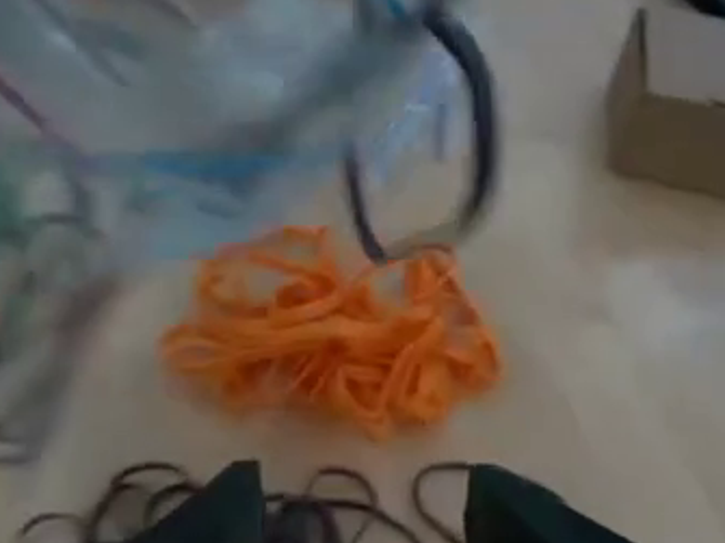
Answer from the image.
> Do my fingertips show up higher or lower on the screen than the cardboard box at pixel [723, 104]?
lower
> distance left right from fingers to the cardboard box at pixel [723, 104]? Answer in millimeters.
223 mm right
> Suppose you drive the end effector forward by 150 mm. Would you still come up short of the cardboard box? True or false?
true
